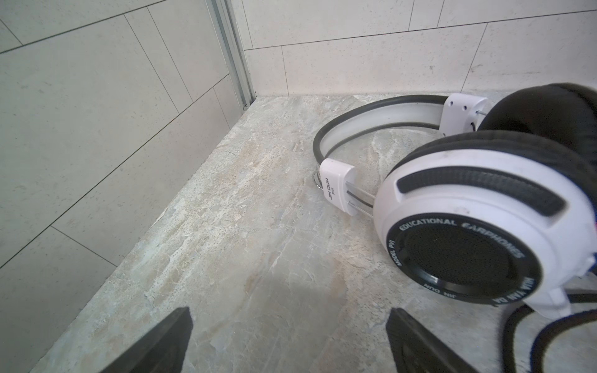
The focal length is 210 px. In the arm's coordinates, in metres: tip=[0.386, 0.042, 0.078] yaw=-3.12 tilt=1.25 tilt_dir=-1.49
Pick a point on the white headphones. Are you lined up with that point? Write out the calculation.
White headphones: at (468, 226)
Where the gripper would land if it went straight down: (303, 354)
Error right in the image: about 0.089 m
Error up in the image: about 0.029 m
Image right, in the arm's axes = (cos(yaw), sin(yaw)) = (cos(-3.12), sin(-3.12)) = (-1.000, -0.022)
Image up, in the arm's axes = (-sin(yaw), cos(yaw)) = (0.022, -1.000)
Move = error right * image right + error up * image up = 0.089 * (-1.000, -0.022) + 0.029 * (0.022, -1.000) = (-0.088, -0.031) m
Target = tip + move = (0.386, 0.042) + (-0.088, -0.031) = (0.298, 0.011) m
Distance to move = sqrt((-0.088)^2 + (-0.031)^2) = 0.093 m
Lined up (within 0.02 m)? 0.093 >= 0.02, so no
